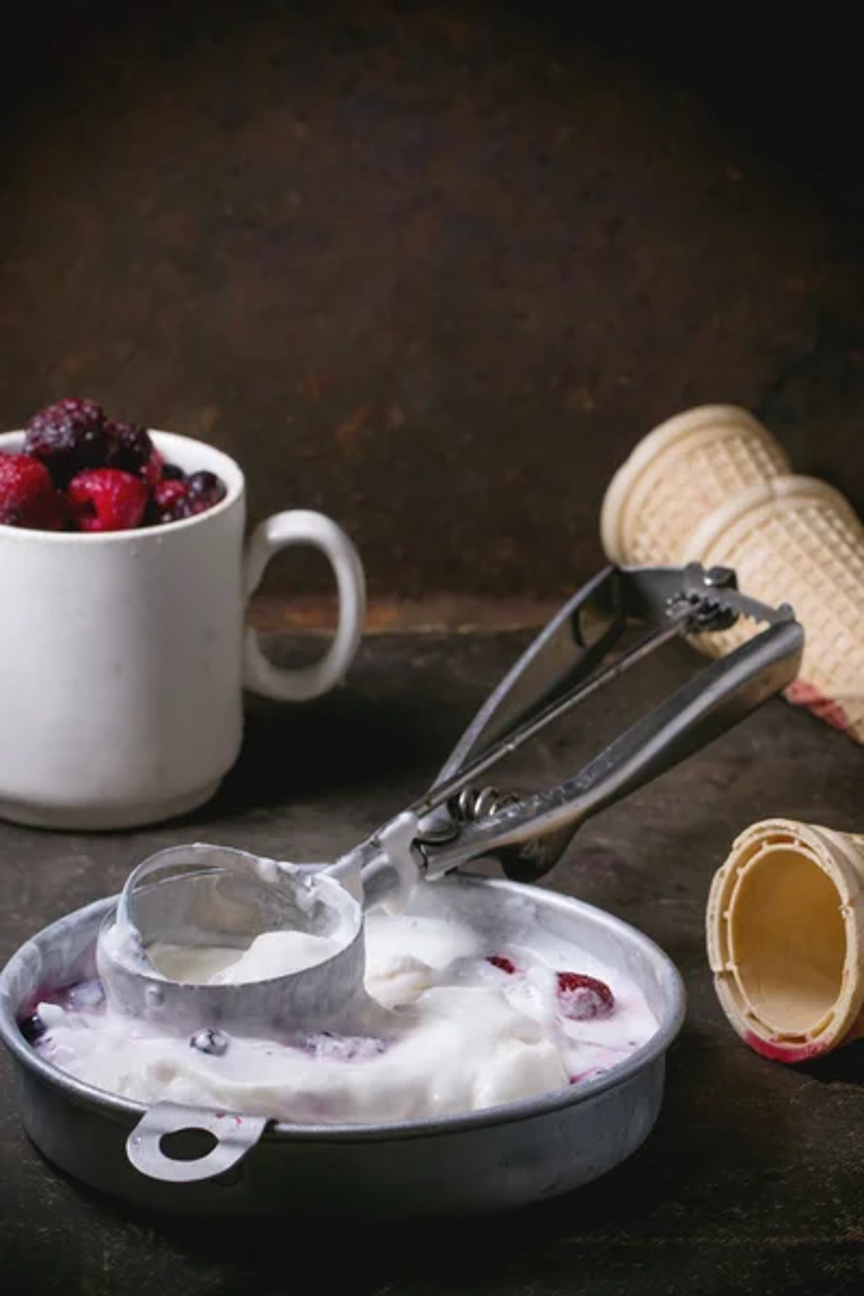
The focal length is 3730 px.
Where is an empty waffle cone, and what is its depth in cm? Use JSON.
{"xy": [683, 482], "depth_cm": 105.6}
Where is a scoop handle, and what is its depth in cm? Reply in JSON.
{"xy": [627, 759], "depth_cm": 88.2}
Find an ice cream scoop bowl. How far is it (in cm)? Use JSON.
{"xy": [232, 923], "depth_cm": 83.0}
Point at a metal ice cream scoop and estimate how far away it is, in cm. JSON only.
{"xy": [448, 811], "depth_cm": 87.1}
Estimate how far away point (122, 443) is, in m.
0.95
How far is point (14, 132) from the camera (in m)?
1.04
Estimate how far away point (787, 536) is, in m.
1.03
